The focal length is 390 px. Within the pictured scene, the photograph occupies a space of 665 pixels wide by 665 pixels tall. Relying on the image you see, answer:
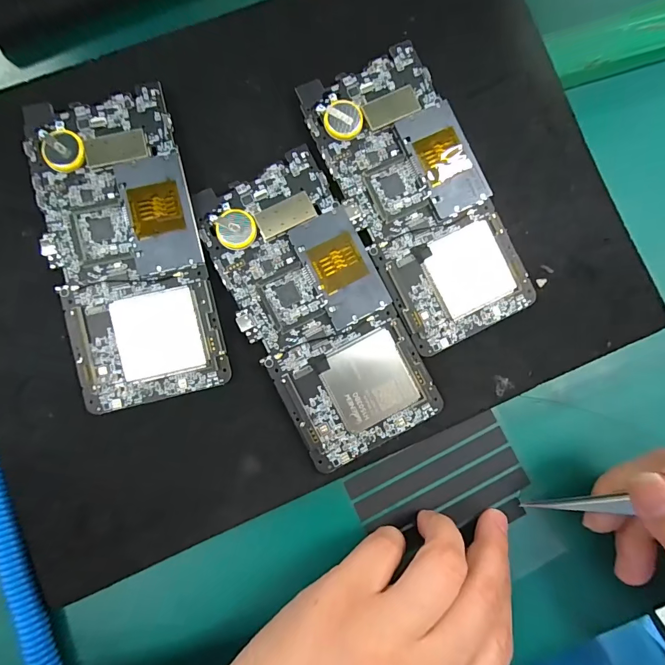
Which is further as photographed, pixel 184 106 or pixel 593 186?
pixel 593 186

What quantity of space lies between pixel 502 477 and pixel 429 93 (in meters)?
0.211

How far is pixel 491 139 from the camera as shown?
0.703 feet

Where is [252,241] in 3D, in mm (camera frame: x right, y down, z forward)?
(-41, -47, 199)

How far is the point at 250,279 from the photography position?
0.198 m

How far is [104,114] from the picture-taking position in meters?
0.191

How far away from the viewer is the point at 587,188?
221 millimetres

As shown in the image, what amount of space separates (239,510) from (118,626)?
3.37 inches

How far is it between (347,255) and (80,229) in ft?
0.435

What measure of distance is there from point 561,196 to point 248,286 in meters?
0.183

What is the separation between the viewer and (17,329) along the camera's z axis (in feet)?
0.637

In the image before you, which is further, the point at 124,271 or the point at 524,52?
the point at 524,52

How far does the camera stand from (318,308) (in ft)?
0.657

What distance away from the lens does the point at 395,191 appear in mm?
205

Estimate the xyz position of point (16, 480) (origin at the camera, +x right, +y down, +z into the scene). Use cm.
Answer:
(-15.6, 7.3, 19.1)

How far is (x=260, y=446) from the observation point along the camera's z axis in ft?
0.647

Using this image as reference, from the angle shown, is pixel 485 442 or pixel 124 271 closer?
pixel 124 271

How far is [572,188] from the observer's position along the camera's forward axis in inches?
8.69

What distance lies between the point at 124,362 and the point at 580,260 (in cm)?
25.0

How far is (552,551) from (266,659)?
0.155 metres

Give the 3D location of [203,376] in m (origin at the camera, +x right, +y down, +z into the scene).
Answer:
(-0.066, 0.022, 0.196)
